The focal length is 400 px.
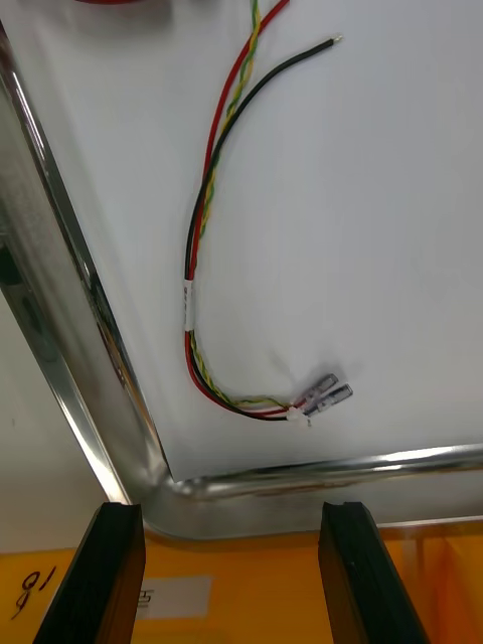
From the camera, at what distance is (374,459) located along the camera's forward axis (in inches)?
7.63

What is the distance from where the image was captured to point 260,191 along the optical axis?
5.79 inches

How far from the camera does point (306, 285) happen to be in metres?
0.161

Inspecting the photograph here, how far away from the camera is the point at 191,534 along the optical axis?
0.635 feet

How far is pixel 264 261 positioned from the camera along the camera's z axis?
0.519 feet

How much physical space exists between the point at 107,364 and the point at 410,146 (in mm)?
145

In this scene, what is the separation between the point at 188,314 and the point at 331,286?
0.061 meters

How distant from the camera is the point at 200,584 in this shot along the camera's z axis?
0.205m

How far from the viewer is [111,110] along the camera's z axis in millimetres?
140

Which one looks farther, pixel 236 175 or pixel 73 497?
pixel 73 497

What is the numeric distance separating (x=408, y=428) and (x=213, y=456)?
9.6cm

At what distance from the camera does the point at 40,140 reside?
0.474ft

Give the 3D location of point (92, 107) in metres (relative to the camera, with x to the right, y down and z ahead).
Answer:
(-0.050, -0.077, 0.140)

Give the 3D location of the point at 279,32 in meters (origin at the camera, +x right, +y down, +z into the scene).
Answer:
(0.015, -0.092, 0.126)

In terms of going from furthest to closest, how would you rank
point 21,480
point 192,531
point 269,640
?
point 21,480
point 192,531
point 269,640

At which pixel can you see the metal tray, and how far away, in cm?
(303, 482), 19.8 cm

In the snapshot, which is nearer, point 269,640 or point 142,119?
point 142,119

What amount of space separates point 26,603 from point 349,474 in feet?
0.635
